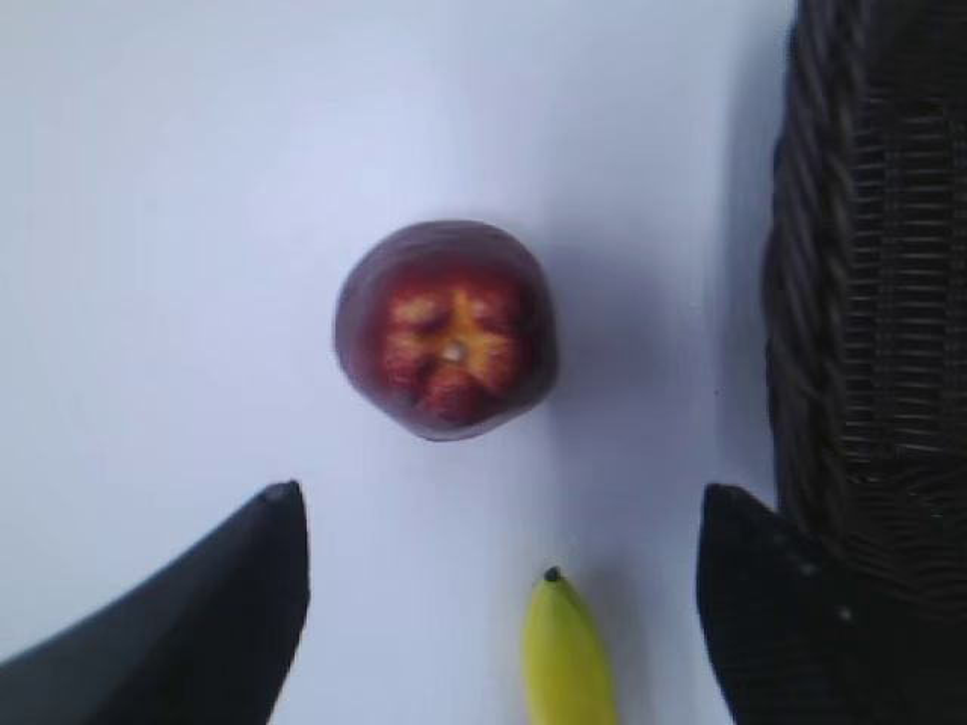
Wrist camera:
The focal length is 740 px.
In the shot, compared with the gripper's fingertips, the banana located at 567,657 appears lower.
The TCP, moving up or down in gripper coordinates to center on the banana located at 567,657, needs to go 113 millimeters down.
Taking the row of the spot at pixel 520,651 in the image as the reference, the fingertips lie above it.
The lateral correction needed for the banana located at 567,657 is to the right.
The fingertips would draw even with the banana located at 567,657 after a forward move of 95 millimeters.
